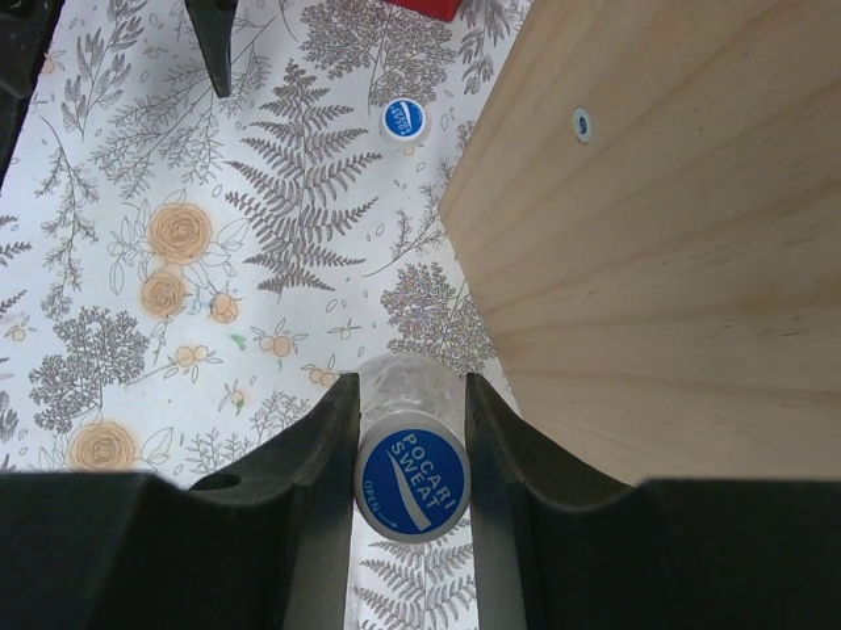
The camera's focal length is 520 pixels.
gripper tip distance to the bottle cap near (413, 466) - 3.4 centimetres.
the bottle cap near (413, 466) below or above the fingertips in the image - Below.
